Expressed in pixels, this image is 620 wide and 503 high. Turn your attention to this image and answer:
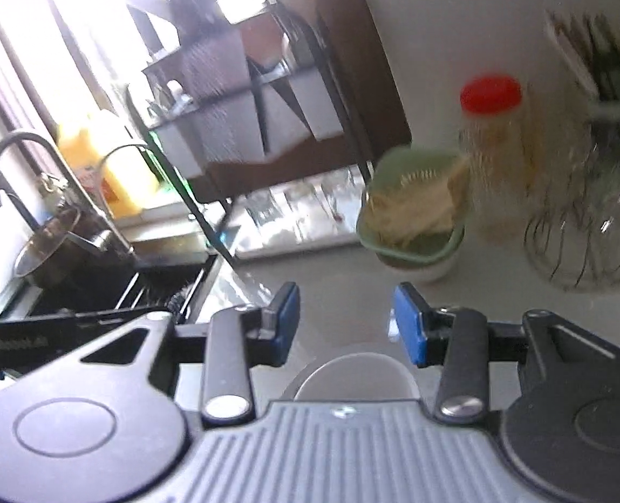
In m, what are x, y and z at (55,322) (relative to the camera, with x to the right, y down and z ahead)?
(-0.109, 0.034, 0.145)

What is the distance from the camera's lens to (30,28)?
30.20 inches

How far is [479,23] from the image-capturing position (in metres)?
0.468

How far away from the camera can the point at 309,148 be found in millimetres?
549

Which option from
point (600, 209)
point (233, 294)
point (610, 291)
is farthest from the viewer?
point (233, 294)

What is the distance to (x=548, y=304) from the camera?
1.342ft

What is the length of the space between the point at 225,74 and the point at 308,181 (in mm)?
226

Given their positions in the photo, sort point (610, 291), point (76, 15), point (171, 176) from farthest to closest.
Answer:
1. point (76, 15)
2. point (171, 176)
3. point (610, 291)

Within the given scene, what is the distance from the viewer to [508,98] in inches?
18.64

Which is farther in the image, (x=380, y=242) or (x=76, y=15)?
(x=76, y=15)

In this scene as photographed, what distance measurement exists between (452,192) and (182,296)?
0.552 metres

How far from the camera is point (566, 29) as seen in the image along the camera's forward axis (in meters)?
0.368

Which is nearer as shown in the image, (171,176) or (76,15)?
(171,176)

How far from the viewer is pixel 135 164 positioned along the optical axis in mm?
925

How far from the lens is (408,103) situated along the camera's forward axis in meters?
0.586

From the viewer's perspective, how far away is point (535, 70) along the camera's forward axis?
0.484m

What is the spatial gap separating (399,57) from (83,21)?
2.534ft

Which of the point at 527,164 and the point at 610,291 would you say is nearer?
the point at 610,291

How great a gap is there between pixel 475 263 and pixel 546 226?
118 mm

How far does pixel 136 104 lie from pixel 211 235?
0.251 m

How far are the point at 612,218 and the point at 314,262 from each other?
0.435 meters

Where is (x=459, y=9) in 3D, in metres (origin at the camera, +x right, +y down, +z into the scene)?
(0.212, -0.341, 0.463)

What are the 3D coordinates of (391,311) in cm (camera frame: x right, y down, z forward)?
(10.4, 7.9, 50.8)
